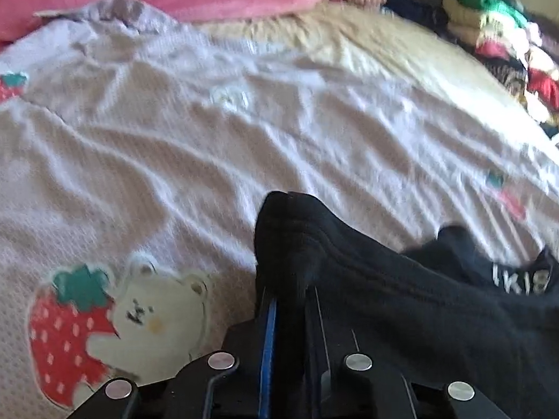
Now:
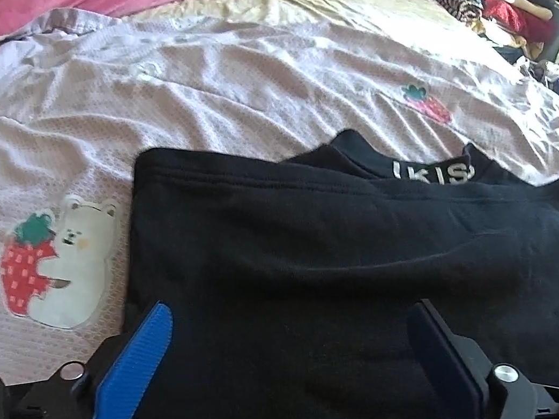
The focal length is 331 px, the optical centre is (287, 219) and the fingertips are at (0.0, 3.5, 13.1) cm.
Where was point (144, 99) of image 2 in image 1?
[231, 135]
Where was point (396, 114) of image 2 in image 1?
[483, 205]
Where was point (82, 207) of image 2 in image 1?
[157, 273]
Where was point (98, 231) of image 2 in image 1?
[179, 312]
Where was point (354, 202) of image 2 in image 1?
[490, 329]
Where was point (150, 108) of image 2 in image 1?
[239, 150]
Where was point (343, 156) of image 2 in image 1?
[459, 259]
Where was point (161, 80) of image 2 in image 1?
[250, 116]
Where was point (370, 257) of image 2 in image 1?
[500, 397]
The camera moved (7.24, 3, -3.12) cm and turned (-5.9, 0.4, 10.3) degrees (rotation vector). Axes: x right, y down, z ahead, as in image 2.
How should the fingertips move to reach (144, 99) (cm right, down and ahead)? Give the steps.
Match in image 1: (231, 135)
Lens distortion: too large to triangulate
Estimated depth ≈ 26.1 cm
Right of the camera ≈ -12.7 cm
Down from the camera ≈ -10.7 cm
From the fingertips = (right, down, depth) - fingertips = (-12.7, -10.7, 26.1) - (0.0, 3.5, 13.1) = (-12.7, -14.2, 13.0) cm
If I closed now, would that point be between the fingertips? no
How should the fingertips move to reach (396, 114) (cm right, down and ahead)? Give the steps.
Match in image 1: (483, 205)
Lens distortion: too large to triangulate
Estimated depth ≈ 31.5 cm
Right of the camera ≈ 11.2 cm
Down from the camera ≈ -10.8 cm
From the fingertips = (right, down, depth) - fingertips = (11.2, -10.8, 31.5) - (0.0, 3.5, 13.1) = (11.2, -14.3, 18.4) cm
If I closed now, would that point be between the fingertips? no
